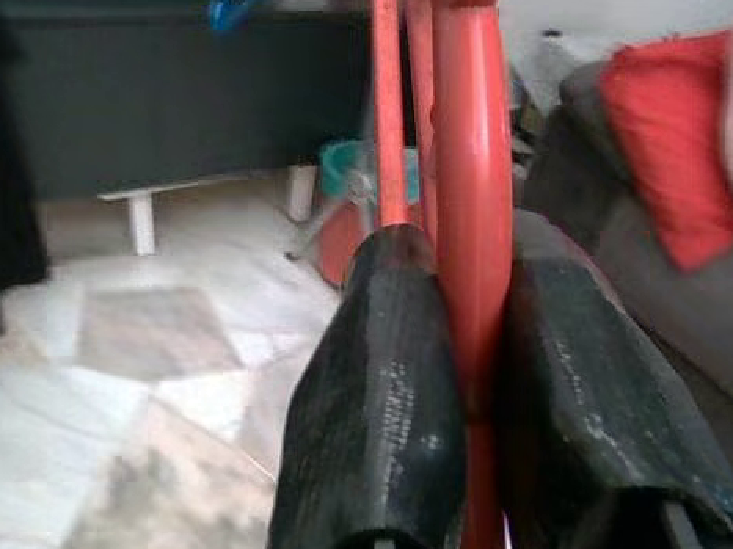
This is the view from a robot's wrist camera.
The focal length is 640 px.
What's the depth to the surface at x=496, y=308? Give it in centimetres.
7.3 cm.
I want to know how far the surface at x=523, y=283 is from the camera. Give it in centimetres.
7.2 cm.
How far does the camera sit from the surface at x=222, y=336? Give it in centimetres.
124.6 cm.
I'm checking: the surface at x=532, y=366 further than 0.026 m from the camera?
Yes.
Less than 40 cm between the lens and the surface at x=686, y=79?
No.
